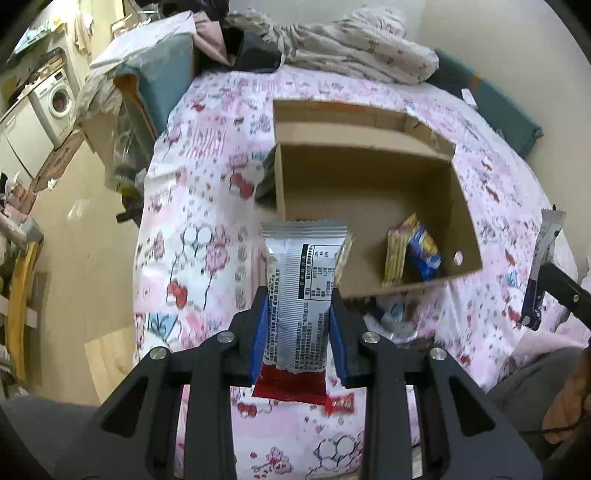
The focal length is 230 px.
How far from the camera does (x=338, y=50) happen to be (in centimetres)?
72.2

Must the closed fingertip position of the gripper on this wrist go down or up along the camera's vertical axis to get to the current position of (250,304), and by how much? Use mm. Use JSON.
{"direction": "down", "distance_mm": 55}

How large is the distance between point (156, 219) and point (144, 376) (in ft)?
1.222

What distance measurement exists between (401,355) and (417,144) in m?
0.381

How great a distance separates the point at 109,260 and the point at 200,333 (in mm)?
898

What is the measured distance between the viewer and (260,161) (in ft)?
1.386

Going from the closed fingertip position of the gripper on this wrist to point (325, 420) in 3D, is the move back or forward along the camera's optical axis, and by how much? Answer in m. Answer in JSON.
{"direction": "forward", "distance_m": 0.080}

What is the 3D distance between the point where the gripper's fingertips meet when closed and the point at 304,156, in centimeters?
20.9

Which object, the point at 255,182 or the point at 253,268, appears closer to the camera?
the point at 253,268

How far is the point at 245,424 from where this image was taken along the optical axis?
0.660 feet

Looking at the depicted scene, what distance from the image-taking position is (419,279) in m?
0.322

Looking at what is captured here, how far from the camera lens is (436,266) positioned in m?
0.300

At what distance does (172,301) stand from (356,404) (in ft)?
0.936

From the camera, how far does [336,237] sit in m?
0.110

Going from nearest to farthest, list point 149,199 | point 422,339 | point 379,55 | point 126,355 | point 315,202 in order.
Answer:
point 422,339
point 315,202
point 149,199
point 126,355
point 379,55

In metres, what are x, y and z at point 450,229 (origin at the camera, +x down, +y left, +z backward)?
(-0.013, -0.255, -0.315)

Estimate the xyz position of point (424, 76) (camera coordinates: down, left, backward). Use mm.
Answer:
(-809, -648, -803)

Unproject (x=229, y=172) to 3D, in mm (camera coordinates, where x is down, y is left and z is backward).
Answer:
(-119, 126, -399)

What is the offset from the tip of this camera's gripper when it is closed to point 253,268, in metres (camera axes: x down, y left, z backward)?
(0.010, 0.060, -0.184)

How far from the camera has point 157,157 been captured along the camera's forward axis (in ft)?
1.391

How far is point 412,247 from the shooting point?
1.014ft

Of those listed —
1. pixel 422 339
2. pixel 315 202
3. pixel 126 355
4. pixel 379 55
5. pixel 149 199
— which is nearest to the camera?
pixel 422 339

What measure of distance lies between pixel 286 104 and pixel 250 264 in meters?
0.301

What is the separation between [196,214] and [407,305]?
370mm

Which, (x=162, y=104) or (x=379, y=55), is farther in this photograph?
(x=379, y=55)

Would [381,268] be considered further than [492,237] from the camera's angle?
No

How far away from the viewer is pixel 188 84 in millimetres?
606
